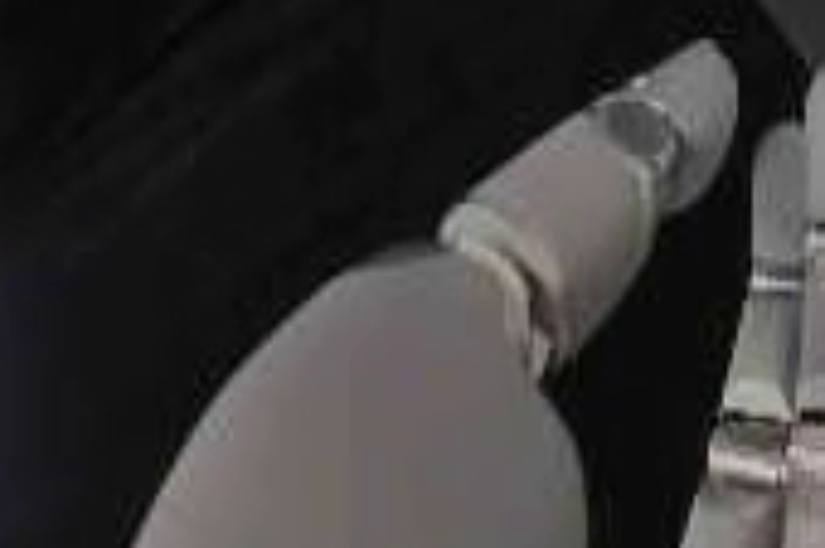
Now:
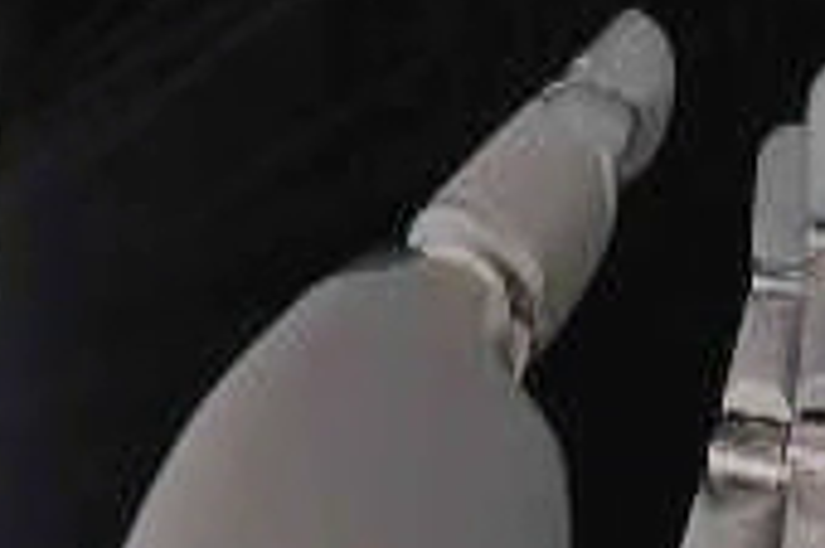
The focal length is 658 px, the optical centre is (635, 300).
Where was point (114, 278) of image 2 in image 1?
[87, 394]
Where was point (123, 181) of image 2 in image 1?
[91, 296]
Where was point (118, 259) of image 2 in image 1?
[91, 374]
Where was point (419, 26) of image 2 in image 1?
[374, 120]
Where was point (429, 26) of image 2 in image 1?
[384, 120]
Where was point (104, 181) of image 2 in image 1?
[72, 297]
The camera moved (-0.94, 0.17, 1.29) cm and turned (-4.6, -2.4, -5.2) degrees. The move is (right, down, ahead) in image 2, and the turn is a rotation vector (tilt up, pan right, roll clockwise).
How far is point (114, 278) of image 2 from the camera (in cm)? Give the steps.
Match in image 1: (87, 394)
Lens distortion: too large to triangulate
Depth ≈ 89.2 cm
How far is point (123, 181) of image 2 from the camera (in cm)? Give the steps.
Match in image 1: (91, 296)
Lens distortion: too large to triangulate
Depth ≈ 97.0 cm
